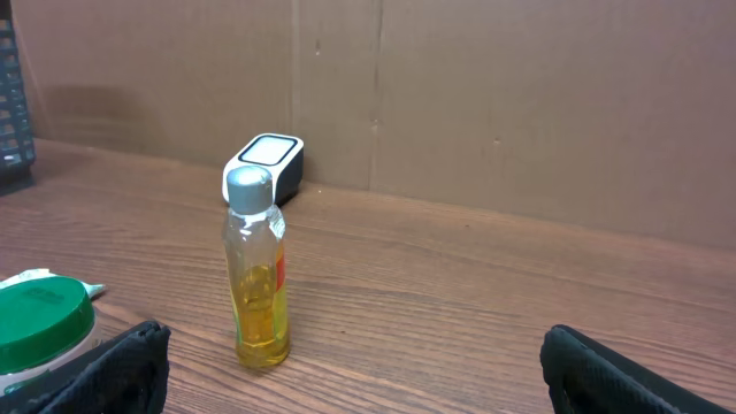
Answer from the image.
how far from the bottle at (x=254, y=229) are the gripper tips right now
18.6 cm
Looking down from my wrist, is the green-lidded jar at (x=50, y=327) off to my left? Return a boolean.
True
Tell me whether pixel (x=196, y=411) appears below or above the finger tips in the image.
Below
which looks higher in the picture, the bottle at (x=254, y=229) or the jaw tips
The bottle at (x=254, y=229)
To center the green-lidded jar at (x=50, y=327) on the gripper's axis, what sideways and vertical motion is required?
Left: 19.4 cm / down: 9.1 cm
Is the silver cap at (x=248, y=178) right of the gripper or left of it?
Left
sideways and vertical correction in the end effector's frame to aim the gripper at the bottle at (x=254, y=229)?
Left: 7.9 cm / down: 5.4 cm
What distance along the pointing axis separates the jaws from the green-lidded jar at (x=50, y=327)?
10.2 cm
